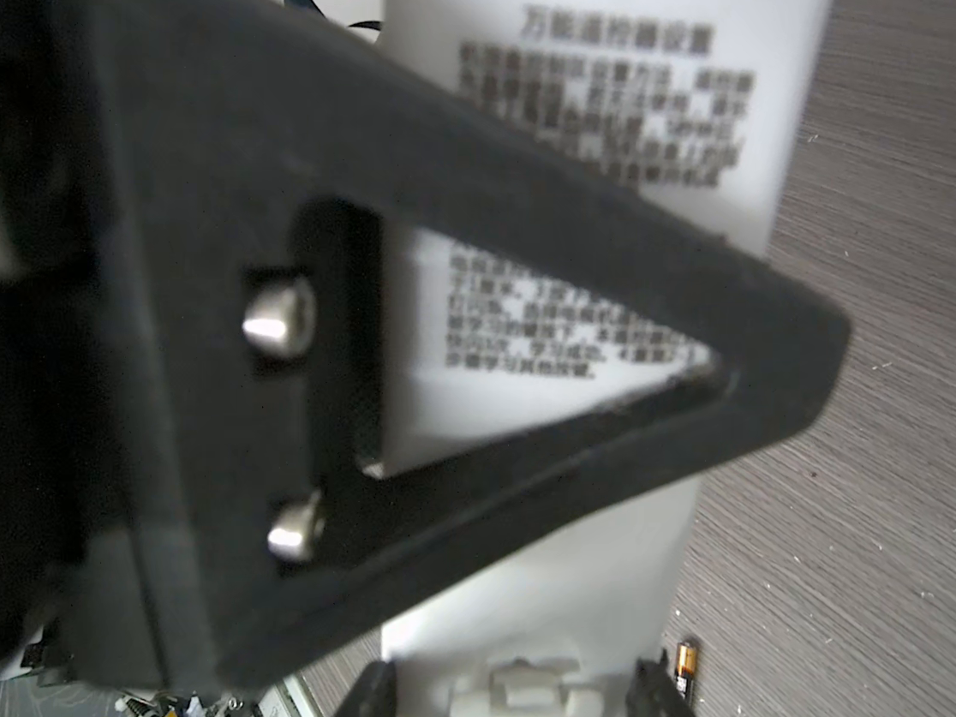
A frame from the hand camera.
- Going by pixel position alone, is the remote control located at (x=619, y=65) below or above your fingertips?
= above
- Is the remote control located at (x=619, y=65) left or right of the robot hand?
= right
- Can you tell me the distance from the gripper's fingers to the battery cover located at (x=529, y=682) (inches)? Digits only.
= 0.4
